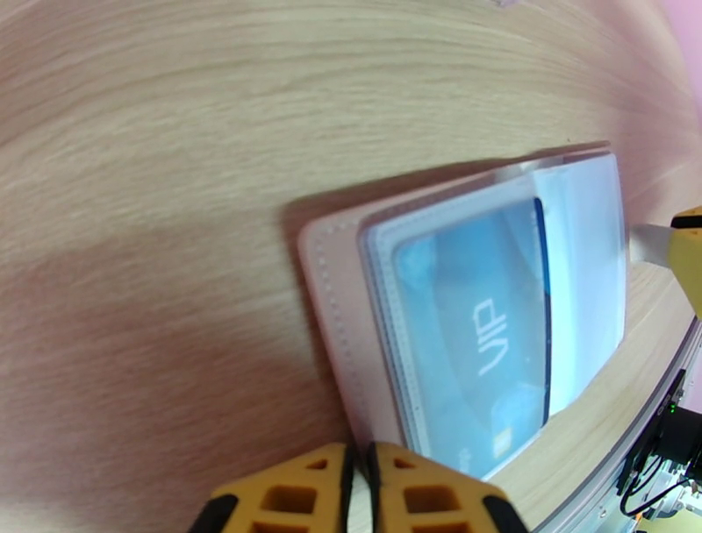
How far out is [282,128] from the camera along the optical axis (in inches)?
2.89

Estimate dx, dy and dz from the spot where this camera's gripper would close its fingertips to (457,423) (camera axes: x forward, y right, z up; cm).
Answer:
(0.4, 2.7, 0.7)

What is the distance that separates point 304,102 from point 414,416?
79mm

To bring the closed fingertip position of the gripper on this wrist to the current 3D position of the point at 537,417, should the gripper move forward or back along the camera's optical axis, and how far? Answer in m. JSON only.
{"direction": "forward", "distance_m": 0.023}

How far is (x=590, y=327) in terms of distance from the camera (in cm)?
12.9

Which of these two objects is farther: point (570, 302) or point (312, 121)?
point (570, 302)

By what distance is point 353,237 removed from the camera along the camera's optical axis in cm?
7.8

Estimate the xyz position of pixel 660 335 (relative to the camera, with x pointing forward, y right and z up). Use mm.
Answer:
(218, 257, -51)

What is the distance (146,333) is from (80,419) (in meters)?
0.029

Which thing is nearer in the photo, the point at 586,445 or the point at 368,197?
the point at 368,197

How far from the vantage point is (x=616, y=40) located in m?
0.143

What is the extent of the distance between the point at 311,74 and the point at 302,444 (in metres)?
0.089

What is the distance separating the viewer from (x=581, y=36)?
0.122m

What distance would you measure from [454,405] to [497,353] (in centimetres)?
1.9

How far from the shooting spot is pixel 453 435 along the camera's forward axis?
9.4 cm

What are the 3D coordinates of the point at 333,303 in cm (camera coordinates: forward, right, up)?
(7.9, -0.4, -0.6)

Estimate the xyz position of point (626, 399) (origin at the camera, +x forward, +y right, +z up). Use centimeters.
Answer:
(19.4, 19.5, -9.0)

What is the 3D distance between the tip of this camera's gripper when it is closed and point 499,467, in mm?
56

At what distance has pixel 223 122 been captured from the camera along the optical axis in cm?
6.8

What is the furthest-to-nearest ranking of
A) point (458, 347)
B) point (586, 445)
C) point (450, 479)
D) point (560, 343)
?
point (586, 445), point (560, 343), point (458, 347), point (450, 479)

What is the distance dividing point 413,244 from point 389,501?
0.178ft

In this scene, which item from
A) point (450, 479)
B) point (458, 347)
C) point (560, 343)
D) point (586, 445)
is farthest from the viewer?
point (586, 445)

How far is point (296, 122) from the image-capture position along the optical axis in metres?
0.075

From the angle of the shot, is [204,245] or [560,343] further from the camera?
[560,343]

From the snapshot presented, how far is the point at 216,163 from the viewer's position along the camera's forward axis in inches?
2.71

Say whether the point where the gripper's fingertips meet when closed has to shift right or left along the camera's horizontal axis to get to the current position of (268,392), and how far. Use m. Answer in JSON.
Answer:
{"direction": "left", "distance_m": 0.022}

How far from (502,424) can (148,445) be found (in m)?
0.102
